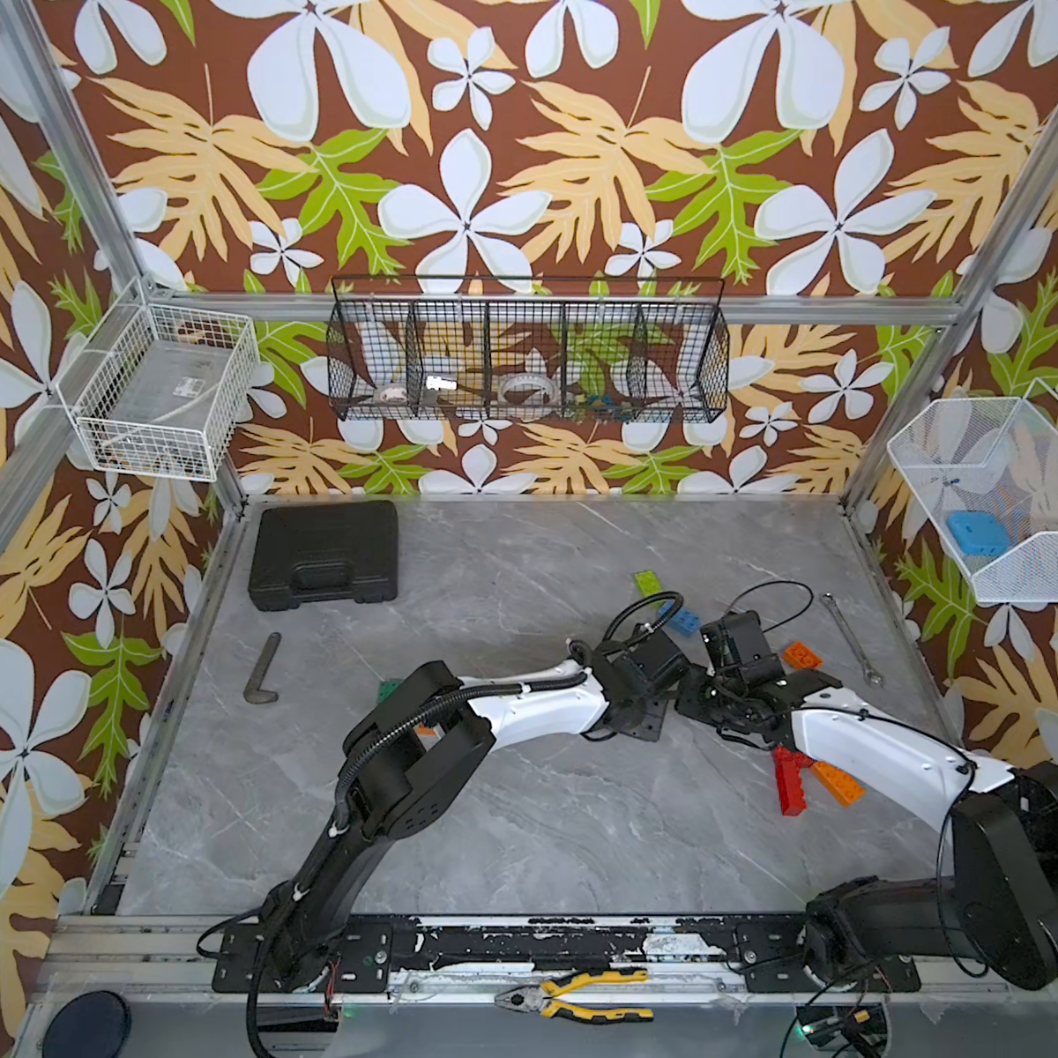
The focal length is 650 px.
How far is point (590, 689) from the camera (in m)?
0.664
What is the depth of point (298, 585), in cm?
105.5
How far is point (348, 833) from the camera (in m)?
0.566
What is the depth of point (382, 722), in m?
0.553
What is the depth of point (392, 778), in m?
0.533
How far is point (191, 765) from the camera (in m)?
0.911
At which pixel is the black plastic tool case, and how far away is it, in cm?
(294, 560), 105.9 cm
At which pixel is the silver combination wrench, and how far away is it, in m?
(827, 595), 1.086 m
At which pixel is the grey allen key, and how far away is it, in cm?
(253, 692), 96.9 cm
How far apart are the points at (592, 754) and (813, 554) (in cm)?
56.9
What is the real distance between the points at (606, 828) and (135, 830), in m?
0.637
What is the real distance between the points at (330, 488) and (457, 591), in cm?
36.0
